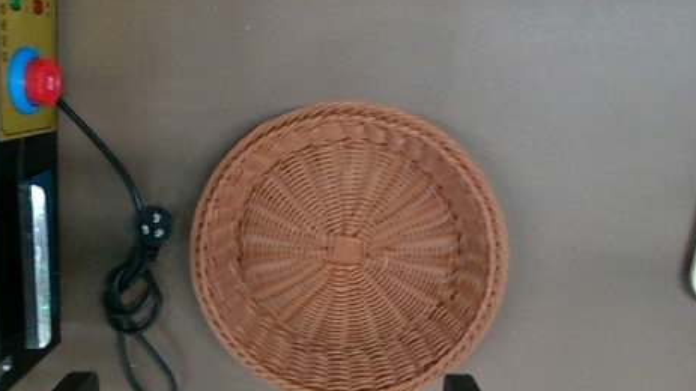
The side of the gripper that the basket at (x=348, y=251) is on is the right.
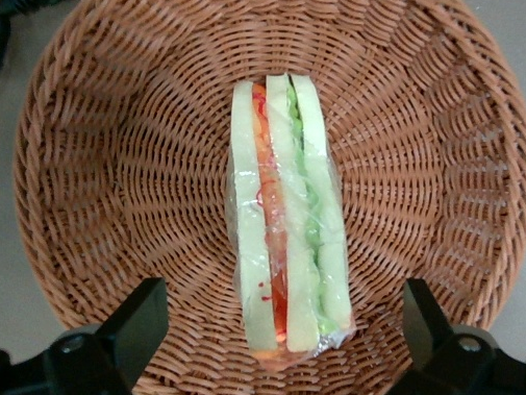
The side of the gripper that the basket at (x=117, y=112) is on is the left.
